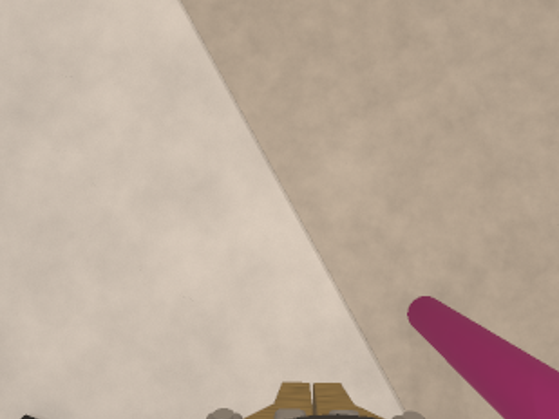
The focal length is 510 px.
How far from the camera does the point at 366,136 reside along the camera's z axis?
1.262 m

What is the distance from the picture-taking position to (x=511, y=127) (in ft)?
4.068

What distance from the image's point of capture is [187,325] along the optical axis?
1.081 feet

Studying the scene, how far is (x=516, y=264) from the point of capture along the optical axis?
48.34 inches

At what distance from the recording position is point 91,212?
1.102 ft

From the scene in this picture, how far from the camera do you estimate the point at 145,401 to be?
0.329 meters

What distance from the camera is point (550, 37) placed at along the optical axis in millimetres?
1241

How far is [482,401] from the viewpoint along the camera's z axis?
1222 millimetres

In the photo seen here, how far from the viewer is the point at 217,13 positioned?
4.253ft
